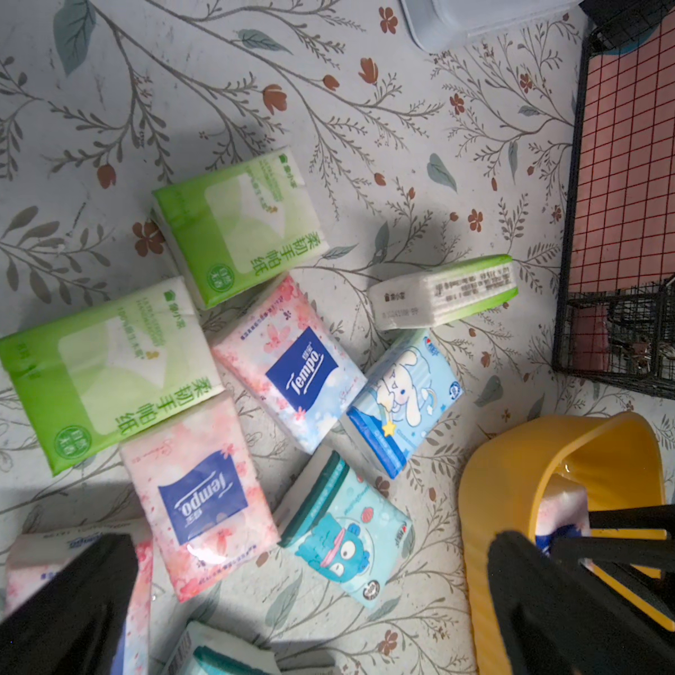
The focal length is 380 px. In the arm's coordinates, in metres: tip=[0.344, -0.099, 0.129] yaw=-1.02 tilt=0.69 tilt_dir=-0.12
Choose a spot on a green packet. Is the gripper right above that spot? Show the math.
Green packet: at (116, 367)
Going straight down, the gripper lands at: (218, 467)
Offset right in the image ≈ -0.042 m
Offset up in the image ≈ 0.043 m
Image right, in the arm's axes = (cos(yaw), sin(yaw)) = (cos(-1.02), sin(-1.02)) = (0.523, -0.852)
Image up, in the arm's axes = (-sin(yaw), cos(yaw)) = (0.852, 0.523)
Move = offset right × image right + offset up × image up = -0.042 × (0.523, -0.852) + 0.043 × (0.852, 0.523) = (0.015, 0.058) m
New position = tip + move = (0.344, -0.099) + (0.015, 0.058) = (0.359, -0.041) m
Distance to move = √(0.015² + 0.058²) = 0.060 m
Lined up (within 0.02 m)? 0.060 ≥ 0.02, so no
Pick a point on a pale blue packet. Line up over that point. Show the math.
Pale blue packet: at (341, 526)
Going straight down, the gripper lands at: (218, 467)
Offset right in the image ≈ 0.067 m
Offset up in the image ≈ -0.038 m
Image right, in the arm's axes = (cos(yaw), sin(yaw)) = (cos(-1.02), sin(-1.02)) = (0.523, -0.852)
Image up, in the arm's axes = (-sin(yaw), cos(yaw)) = (0.852, 0.523)
Move = offset right × image right + offset up × image up = 0.067 × (0.523, -0.852) + (-0.038) × (0.852, 0.523) = (0.003, -0.077) m
New position = tip + move = (0.344, -0.099) + (0.003, -0.077) = (0.347, -0.176) m
Distance to move = √(0.003² + (-0.077)²) = 0.077 m
Already lined up (within 0.02 m)? 0.077 ≥ 0.02, so no
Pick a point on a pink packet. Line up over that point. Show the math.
Pink packet: at (188, 462)
Going straight down, the gripper lands at: (218, 467)
Offset right in the image ≈ -0.013 m
Offset up in the image ≈ 0.003 m
Image right, in the arm's axes = (cos(yaw), sin(yaw)) = (cos(-1.02), sin(-1.02)) = (0.523, -0.852)
Image up, in the arm's axes = (-sin(yaw), cos(yaw)) = (0.852, 0.523)
Move = offset right × image right + offset up × image up = -0.013 × (0.523, -0.852) + 0.003 × (0.852, 0.523) = (-0.004, 0.013) m
New position = tip + move = (0.344, -0.099) + (-0.004, 0.013) = (0.340, -0.086) m
Distance to move = √((-0.004)² + 0.013²) = 0.014 m
Already lined up (within 0.02 m)? 0.014 < 0.02, so yes
